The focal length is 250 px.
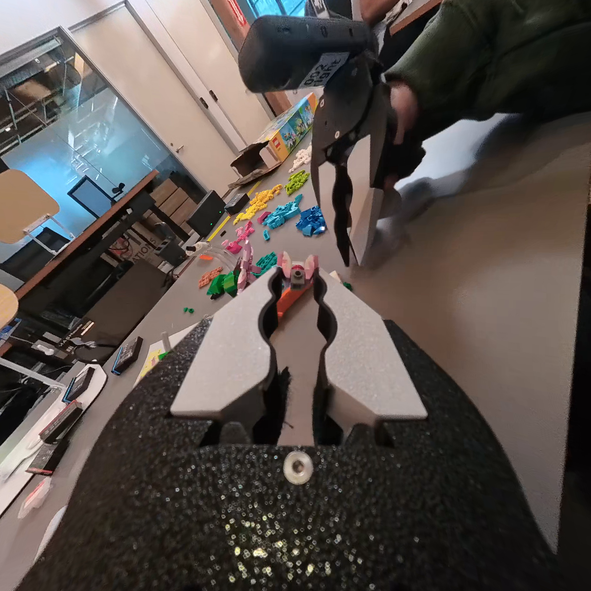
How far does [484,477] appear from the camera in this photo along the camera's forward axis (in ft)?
0.170

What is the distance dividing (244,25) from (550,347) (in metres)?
4.146

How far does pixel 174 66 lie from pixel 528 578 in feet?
16.721

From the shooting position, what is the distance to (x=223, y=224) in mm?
601

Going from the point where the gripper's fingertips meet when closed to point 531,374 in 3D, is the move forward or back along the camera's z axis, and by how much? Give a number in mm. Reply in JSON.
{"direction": "back", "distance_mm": 30}

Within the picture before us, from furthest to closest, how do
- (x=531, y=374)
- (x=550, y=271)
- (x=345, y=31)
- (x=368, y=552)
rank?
(x=345, y=31)
(x=550, y=271)
(x=531, y=374)
(x=368, y=552)

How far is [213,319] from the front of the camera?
0.311 feet

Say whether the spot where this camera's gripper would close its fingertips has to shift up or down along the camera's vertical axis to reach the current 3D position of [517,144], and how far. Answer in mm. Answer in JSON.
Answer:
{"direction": "up", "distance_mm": 121}

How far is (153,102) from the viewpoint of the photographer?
3.444 meters

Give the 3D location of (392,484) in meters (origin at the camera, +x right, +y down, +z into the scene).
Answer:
(0.019, 0.036, 0.047)

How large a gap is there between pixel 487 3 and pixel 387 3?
2049mm

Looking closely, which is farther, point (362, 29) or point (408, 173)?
point (408, 173)

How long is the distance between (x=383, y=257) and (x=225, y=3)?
158.62 inches

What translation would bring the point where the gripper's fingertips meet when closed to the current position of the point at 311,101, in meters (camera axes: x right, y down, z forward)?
(0.047, -0.546, 0.563)

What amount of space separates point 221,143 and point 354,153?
4.805 meters

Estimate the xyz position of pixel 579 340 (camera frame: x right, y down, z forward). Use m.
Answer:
(0.144, 0.023, 0.125)

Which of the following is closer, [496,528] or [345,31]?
[496,528]

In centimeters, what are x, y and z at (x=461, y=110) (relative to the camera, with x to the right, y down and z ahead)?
(15.2, -17.0, 22.7)

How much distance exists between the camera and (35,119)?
273.4 cm

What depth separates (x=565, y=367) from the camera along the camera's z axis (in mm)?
116

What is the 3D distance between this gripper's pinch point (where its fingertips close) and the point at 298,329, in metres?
0.093

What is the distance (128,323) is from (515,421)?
666 millimetres

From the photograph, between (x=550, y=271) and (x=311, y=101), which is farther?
(x=311, y=101)

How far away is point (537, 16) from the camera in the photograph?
0.174 meters

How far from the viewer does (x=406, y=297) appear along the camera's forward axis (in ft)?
0.620

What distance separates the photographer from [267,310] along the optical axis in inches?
3.96

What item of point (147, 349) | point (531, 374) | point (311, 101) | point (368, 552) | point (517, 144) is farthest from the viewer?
point (311, 101)
